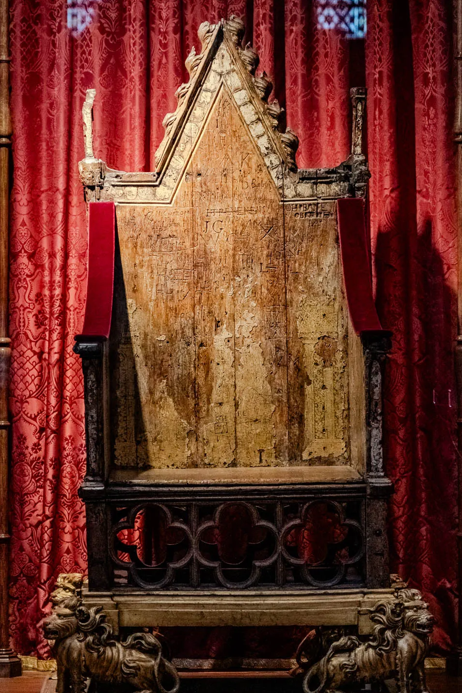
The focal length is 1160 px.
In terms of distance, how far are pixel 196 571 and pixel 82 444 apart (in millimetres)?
840

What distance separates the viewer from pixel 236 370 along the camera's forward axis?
4319 millimetres

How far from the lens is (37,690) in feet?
14.0

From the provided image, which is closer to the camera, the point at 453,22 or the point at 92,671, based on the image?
the point at 92,671

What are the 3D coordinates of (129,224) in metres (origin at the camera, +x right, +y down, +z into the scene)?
(-0.38, -0.46, 4.31)

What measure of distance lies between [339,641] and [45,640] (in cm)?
130

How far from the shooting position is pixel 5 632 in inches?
177

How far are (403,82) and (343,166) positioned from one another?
60cm

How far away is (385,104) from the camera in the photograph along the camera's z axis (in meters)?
4.54

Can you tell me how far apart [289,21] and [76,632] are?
2.44 metres

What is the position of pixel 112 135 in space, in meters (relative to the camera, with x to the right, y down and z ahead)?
(-0.47, -0.84, 4.58)

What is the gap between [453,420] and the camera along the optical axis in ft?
14.9

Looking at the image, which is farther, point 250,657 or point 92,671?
point 250,657

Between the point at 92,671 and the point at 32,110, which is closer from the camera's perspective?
the point at 92,671

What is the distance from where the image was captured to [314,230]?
433 centimetres

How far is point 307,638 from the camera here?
14.1ft

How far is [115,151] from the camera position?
15.0 ft

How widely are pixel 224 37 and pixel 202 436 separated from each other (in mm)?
1479

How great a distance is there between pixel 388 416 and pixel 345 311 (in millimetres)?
546

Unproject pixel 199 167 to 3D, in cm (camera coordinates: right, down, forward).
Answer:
(-12, -67, 433)

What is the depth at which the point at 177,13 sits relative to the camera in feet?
14.9
